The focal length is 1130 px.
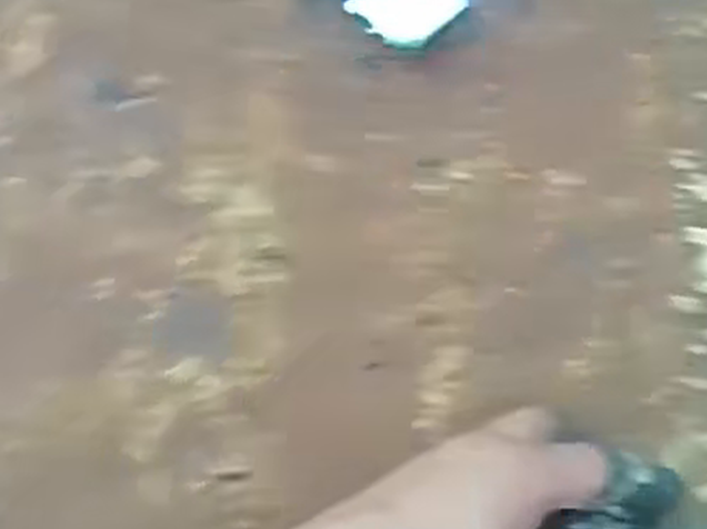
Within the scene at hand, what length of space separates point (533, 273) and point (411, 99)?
0.089m

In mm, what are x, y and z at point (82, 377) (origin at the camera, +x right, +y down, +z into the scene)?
(-104, 43, 478)

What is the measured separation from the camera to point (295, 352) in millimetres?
468

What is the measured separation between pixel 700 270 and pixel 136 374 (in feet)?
0.760

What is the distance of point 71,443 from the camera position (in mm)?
475

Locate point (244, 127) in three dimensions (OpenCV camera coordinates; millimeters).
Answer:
(-45, -58, 487)

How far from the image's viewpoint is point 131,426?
47.5 cm

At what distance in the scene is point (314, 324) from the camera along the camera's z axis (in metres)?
0.470

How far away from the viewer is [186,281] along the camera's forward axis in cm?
47.8

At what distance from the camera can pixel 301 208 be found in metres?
0.478

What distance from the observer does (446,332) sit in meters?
0.464

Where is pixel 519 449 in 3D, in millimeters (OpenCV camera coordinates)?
(56, 62, 382)

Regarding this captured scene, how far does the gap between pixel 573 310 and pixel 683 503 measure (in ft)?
0.284

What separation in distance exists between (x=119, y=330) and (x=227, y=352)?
0.044 meters

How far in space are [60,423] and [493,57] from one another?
0.225 metres

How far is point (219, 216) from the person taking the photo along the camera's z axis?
0.482 metres

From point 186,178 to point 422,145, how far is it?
9.8 cm

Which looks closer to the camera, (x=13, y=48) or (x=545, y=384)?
(x=545, y=384)

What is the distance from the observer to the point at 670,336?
17.95 inches
